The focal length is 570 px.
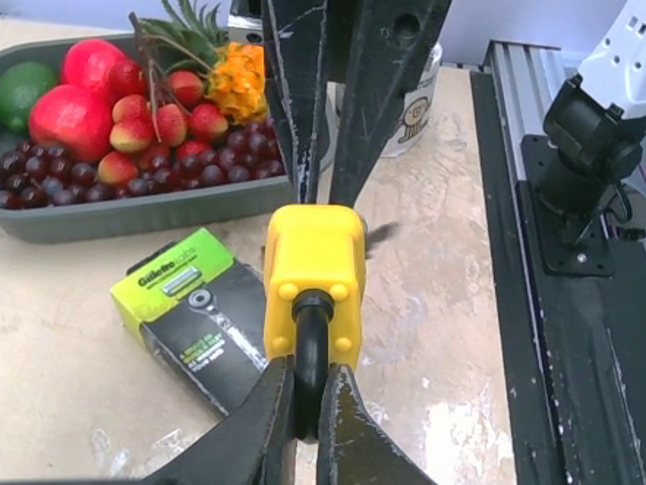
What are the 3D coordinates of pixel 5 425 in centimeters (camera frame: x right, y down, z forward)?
(-24.8, 14.3, 44.2)

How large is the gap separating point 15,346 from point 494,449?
1.345ft

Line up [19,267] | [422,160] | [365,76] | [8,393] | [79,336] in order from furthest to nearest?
1. [422,160]
2. [19,267]
3. [79,336]
4. [8,393]
5. [365,76]

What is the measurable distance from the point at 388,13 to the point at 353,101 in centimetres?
2.6

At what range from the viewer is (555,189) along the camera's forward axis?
587mm

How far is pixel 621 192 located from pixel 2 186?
0.62 metres

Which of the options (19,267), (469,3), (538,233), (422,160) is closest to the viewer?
(19,267)

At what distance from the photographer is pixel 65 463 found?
42.6 cm

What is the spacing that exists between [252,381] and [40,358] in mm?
194

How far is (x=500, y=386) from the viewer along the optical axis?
486 mm

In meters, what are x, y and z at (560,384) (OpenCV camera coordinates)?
(0.209, 0.125, 0.487)

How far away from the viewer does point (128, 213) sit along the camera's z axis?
1.715ft

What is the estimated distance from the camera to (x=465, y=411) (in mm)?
470

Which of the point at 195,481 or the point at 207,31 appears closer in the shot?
the point at 195,481

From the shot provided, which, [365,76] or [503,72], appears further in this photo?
[503,72]

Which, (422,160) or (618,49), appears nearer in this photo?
(618,49)

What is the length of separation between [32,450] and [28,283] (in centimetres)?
16.0

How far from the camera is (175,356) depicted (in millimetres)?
429

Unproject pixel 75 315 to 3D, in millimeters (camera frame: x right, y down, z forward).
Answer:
(-218, 65, 507)

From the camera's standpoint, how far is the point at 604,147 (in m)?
0.50

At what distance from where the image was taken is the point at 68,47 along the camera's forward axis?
0.65 meters

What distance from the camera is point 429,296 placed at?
541mm

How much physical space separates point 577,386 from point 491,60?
492 mm
